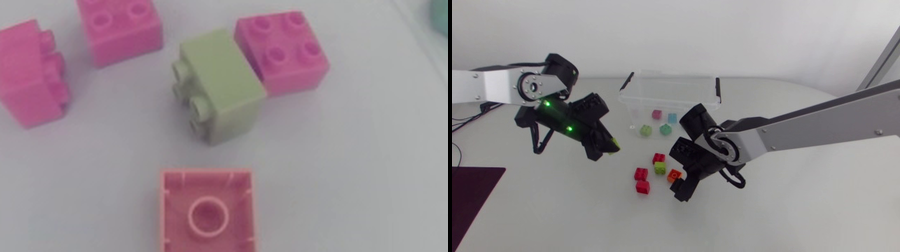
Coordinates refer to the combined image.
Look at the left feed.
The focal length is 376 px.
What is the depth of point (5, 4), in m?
0.17
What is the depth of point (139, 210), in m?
0.14
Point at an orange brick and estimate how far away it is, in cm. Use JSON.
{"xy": [210, 218], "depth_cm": 12.4}
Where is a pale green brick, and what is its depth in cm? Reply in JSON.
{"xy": [221, 88], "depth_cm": 12.4}
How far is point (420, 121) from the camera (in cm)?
16.1
